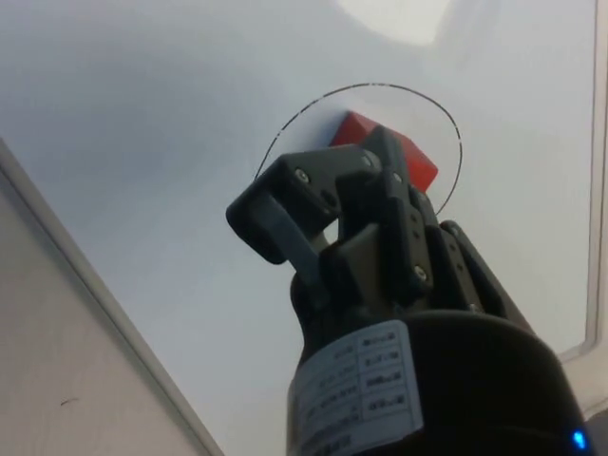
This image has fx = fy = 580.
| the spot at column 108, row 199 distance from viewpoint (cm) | 38 |
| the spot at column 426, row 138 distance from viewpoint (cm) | 41 |
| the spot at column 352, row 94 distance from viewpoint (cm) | 37 |
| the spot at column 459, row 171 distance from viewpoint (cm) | 43 |
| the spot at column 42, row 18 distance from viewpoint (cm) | 31 |
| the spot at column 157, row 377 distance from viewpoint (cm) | 47 |
